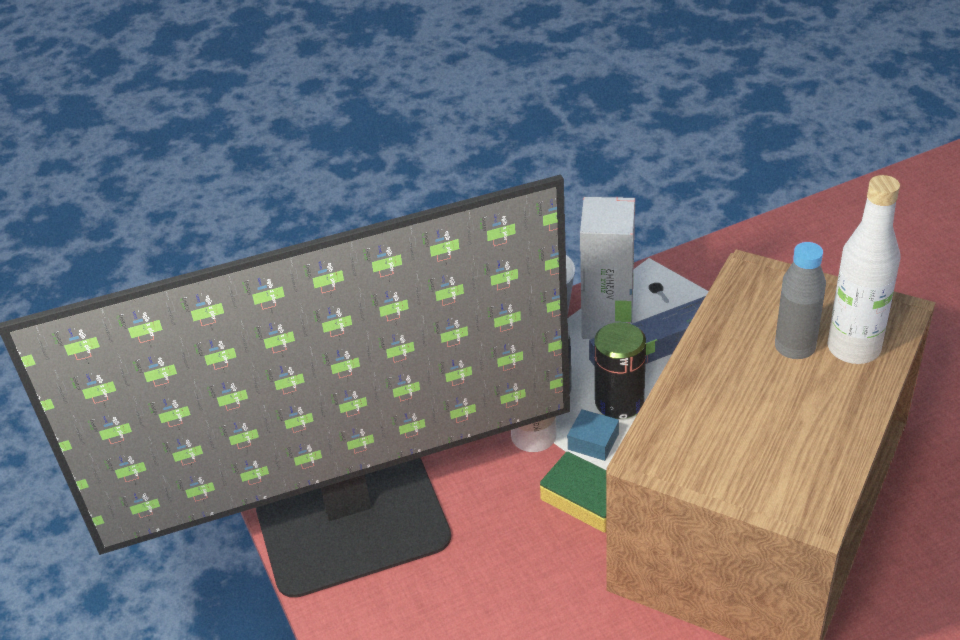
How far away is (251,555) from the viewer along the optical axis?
7.692 ft

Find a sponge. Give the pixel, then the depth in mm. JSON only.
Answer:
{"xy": [577, 490], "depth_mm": 1557}

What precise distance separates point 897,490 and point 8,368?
195.1 centimetres

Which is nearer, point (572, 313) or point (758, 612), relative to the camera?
point (758, 612)

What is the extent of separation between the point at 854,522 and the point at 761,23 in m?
2.367

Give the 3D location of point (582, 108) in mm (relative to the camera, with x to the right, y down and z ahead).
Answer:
(270, -557, 3340)

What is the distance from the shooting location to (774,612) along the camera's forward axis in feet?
4.456

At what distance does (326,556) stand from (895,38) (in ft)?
8.482

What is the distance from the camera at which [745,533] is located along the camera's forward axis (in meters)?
1.296

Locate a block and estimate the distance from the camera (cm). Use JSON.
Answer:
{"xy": [593, 434], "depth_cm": 162.9}

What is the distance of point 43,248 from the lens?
10.033 feet

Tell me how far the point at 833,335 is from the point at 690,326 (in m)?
0.164

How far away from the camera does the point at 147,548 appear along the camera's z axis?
237.3 centimetres

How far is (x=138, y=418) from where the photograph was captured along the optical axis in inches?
53.26

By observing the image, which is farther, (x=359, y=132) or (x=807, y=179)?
(x=359, y=132)

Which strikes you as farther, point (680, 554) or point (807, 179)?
point (807, 179)

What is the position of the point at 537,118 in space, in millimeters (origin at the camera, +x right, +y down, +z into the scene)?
(151, -528, 3320)

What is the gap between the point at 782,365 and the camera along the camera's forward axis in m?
1.441

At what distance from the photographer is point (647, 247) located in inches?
114.57
